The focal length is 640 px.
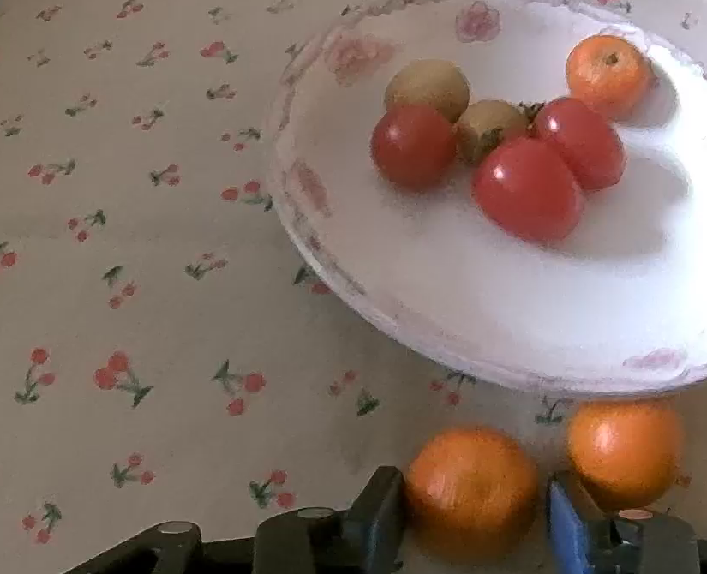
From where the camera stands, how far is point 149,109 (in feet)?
0.813

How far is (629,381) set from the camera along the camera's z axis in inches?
6.07

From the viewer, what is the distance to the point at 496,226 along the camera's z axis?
0.212m

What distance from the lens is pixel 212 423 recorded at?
0.179m

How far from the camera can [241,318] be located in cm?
19.7

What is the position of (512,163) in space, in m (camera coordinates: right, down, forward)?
(0.048, -0.039, 0.192)

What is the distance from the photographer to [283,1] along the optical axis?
0.295 m

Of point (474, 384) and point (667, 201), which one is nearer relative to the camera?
point (474, 384)

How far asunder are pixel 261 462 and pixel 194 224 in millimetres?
86

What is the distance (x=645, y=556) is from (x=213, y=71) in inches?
9.76

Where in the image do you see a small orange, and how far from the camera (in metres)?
[608, 73], 0.225 metres

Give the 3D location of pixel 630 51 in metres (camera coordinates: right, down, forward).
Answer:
(0.106, -0.097, 0.227)

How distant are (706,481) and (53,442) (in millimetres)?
201

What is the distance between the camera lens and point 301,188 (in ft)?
0.627

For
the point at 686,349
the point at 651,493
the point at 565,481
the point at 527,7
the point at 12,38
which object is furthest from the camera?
the point at 12,38

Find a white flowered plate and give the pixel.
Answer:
[570,308]

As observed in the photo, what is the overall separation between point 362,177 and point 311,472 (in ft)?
0.320

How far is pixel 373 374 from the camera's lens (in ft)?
0.620

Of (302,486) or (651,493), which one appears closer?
(651,493)
